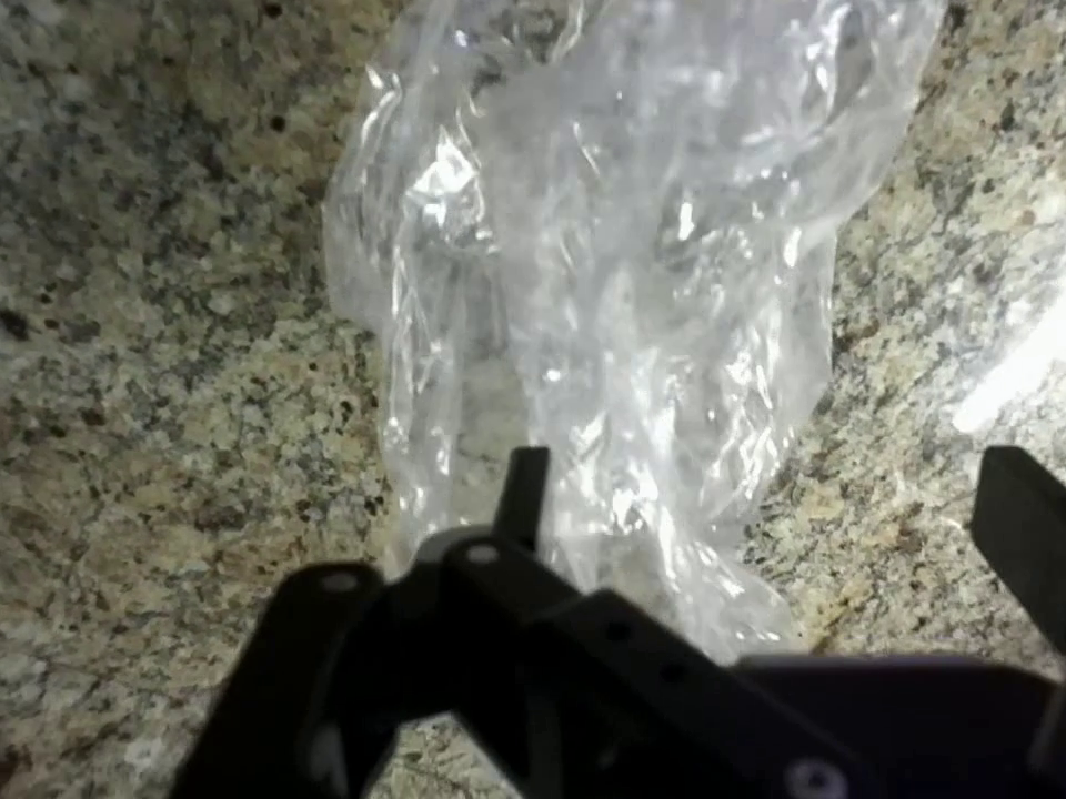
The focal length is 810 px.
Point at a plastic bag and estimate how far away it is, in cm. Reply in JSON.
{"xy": [610, 164], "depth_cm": 28.0}
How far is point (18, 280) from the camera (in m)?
0.277
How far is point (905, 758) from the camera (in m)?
0.081
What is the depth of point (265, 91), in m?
0.257
